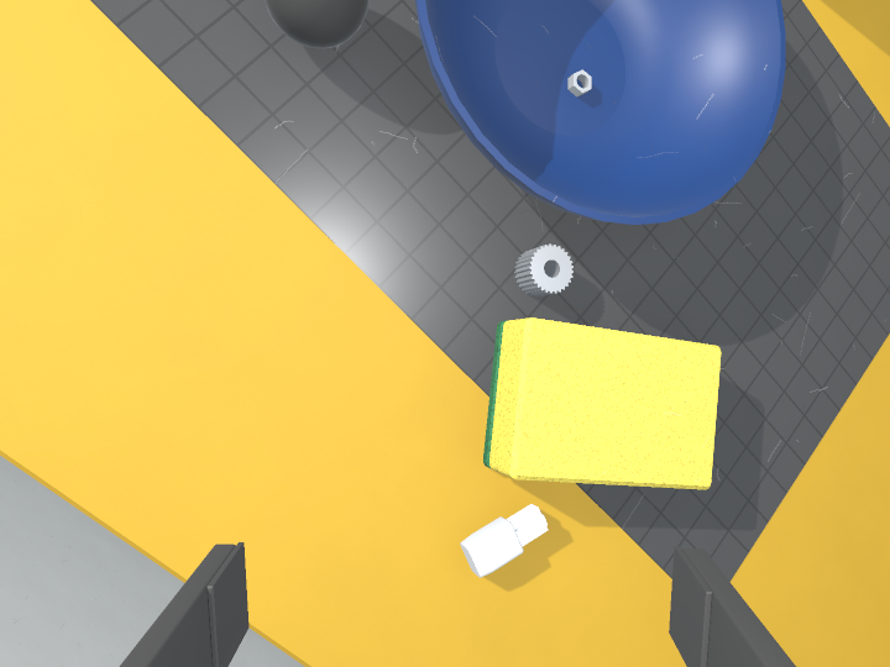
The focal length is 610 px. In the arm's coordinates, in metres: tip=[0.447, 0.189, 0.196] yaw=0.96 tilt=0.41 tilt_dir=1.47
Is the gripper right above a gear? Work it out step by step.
Gear: pixel (534, 271)
Where the gripper would land: (367, 494)
Error right in the picture ≈ 0.069 m
Error up in the picture ≈ 0.095 m
Picture right, in the arm's axes = (cos(yaw), sin(yaw)) = (cos(0.96), sin(0.96)) = (0.574, 0.819)
Picture up, in the arm's axes = (-sin(yaw), cos(yaw)) = (-0.819, 0.574)
Move = error right * picture right + error up * picture up = 0.069 * (0.574, 0.819) + 0.095 * (-0.819, 0.574) = (-0.038, 0.111) m
Target = tip + move = (0.447, 0.189) + (-0.038, 0.111) = (0.409, 0.300) m
Length of the move = sqrt((-0.038)^2 + 0.111^2) = 0.117 m
Lined up (within 0.02 m)? 0.117 >= 0.02, so no
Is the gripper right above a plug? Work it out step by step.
Plug: pixel (502, 540)
Where the gripper would land: (367, 494)
Error right in the picture ≈ 0.056 m
Error up in the picture ≈ -0.021 m
Picture right, in the arm's axes = (cos(yaw), sin(yaw)) = (cos(0.96), sin(0.96)) = (0.574, 0.819)
Picture up, in the arm's axes = (-sin(yaw), cos(yaw)) = (-0.819, 0.574)
Move = error right * picture right + error up * picture up = 0.056 * (0.574, 0.819) + (-0.021) * (-0.819, 0.574) = (0.049, 0.034) m
Target = tip + move = (0.447, 0.189) + (0.049, 0.034) = (0.496, 0.223) m
Length of the move = sqrt(0.049^2 + 0.034^2) = 0.060 m
Lined up (within 0.02 m)? 0.060 >= 0.02, so no
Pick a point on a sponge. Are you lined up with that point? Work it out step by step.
Sponge: pixel (601, 406)
Where the gripper would land: (367, 494)
Error right in the picture ≈ 0.092 m
Error up in the picture ≈ 0.036 m
Picture right, in the arm's axes = (cos(yaw), sin(yaw)) = (cos(0.96), sin(0.96)) = (0.574, 0.819)
Picture up, in the arm's axes = (-sin(yaw), cos(yaw)) = (-0.819, 0.574)
Move = error right * picture right + error up * picture up = 0.092 * (0.574, 0.819) + 0.036 * (-0.819, 0.574) = (0.023, 0.096) m
Target = tip + move = (0.447, 0.189) + (0.023, 0.096) = (0.470, 0.285) m
Length of the move = sqrt(0.023^2 + 0.096^2) = 0.099 m
Lined up (within 0.02 m)? 0.099 >= 0.02, so no
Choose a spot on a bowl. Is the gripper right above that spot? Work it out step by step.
Bowl: pixel (639, 110)
Where the gripper would land: (367, 494)
Error right in the picture ≈ 0.132 m
Error up in the picture ≈ 0.178 m
Picture right, in the arm's axes = (cos(yaw), sin(yaw)) = (cos(0.96), sin(0.96)) = (0.574, 0.819)
Picture up, in the arm's axes = (-sin(yaw), cos(yaw)) = (-0.819, 0.574)
Move = error right * picture right + error up * picture up = 0.132 * (0.574, 0.819) + 0.178 * (-0.819, 0.574) = (-0.070, 0.210) m
Target = tip + move = (0.447, 0.189) + (-0.070, 0.210) = (0.377, 0.399) m
Length of the move = sqrt((-0.070)^2 + 0.210^2) = 0.221 m
Lined up (within 0.02 m)? 0.221 >= 0.02, so no
